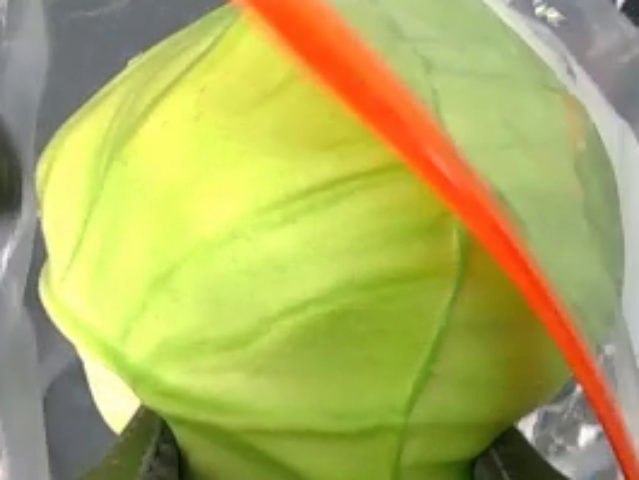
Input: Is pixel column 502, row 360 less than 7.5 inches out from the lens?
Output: yep
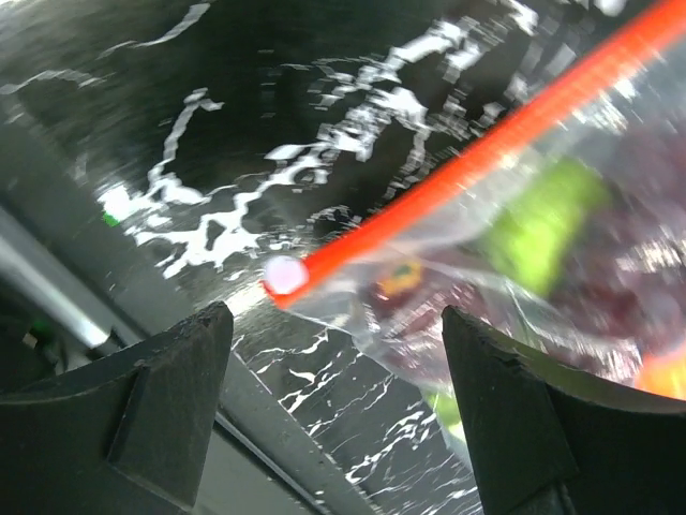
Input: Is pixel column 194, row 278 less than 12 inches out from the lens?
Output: yep
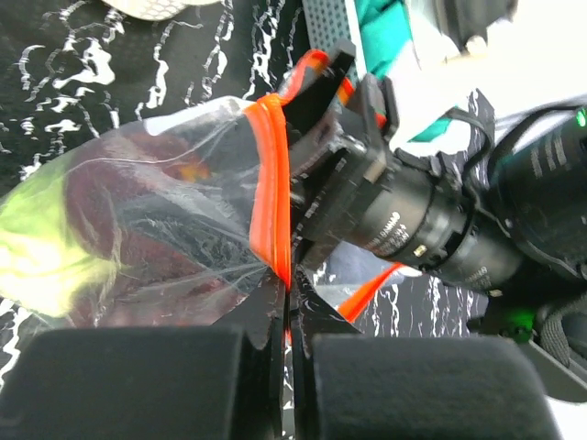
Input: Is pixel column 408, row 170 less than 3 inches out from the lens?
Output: nope
